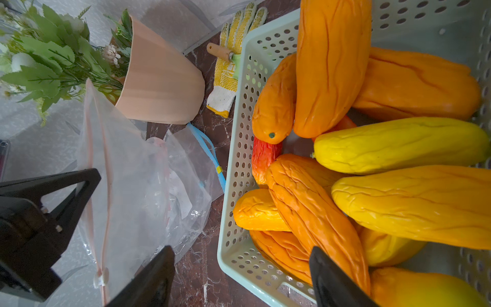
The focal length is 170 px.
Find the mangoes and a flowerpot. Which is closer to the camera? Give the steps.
Mangoes: at (398, 143), depth ~ 14.7 cm
Flowerpot: at (159, 87), depth ~ 35.2 cm
Comparison: 14.7 < 35.2
Closer: mangoes
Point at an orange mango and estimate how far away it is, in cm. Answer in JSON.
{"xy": [313, 212], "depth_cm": 17.2}
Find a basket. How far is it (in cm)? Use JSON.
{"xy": [234, 173], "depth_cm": 27.2}
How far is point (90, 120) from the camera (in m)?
0.201
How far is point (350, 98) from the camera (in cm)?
17.4
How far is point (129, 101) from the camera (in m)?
0.332
